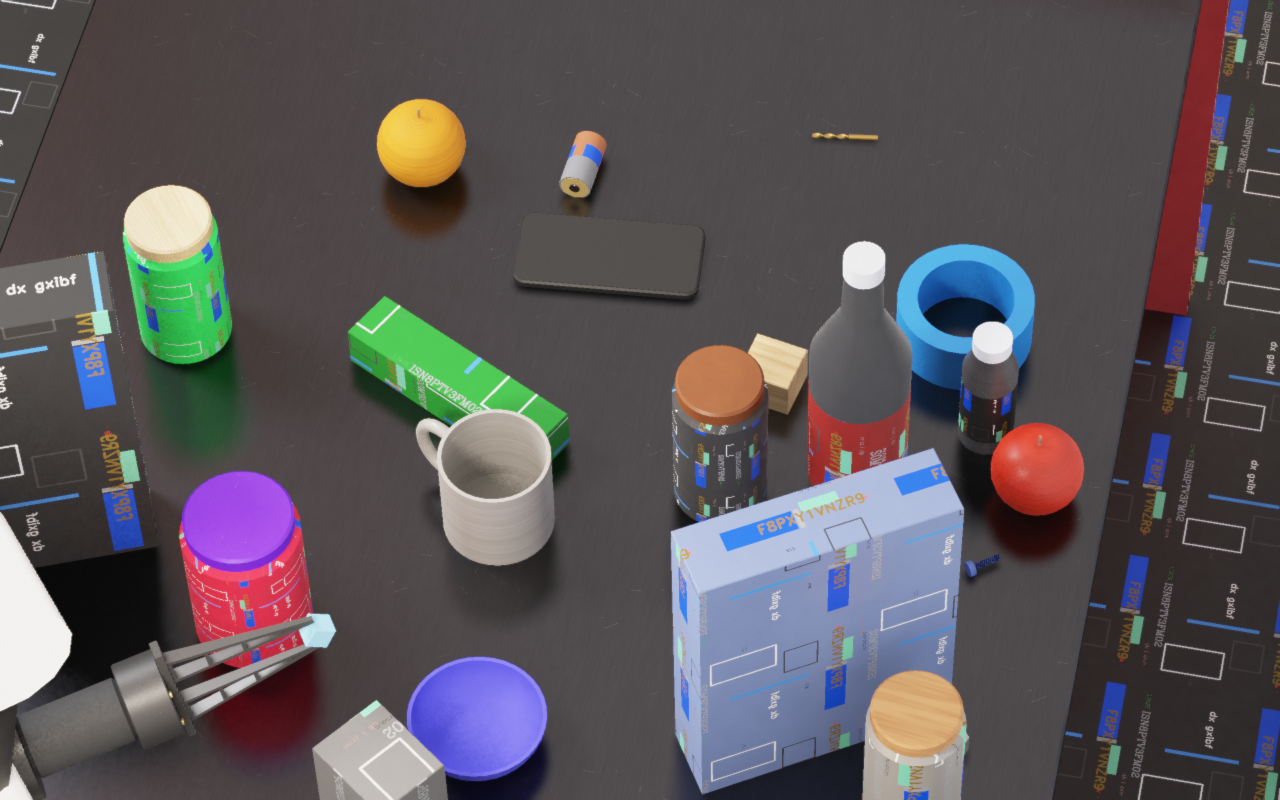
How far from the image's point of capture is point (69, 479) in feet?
10.855

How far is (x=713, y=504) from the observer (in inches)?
132.76

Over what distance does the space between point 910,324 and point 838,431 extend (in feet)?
0.644

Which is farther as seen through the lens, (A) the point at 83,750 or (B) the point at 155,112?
(B) the point at 155,112

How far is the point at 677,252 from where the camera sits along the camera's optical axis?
3.549 meters

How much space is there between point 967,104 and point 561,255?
0.368 meters

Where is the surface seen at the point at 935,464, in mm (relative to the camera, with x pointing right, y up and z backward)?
(207, -45, -3103)

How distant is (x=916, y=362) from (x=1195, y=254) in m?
1.288

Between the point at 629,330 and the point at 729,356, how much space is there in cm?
21.5

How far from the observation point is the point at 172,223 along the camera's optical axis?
340.1 centimetres

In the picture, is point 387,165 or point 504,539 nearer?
point 504,539

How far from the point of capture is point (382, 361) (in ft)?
11.368

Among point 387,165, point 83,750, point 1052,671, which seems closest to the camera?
point 83,750

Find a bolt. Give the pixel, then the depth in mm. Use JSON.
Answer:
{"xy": [974, 567], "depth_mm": 3362}

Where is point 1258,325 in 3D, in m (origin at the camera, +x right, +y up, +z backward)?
(0.648, 0.078, -4.642)

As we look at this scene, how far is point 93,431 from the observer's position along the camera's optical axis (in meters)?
3.267

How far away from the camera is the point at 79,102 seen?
366.3cm

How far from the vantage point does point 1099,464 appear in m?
3.429
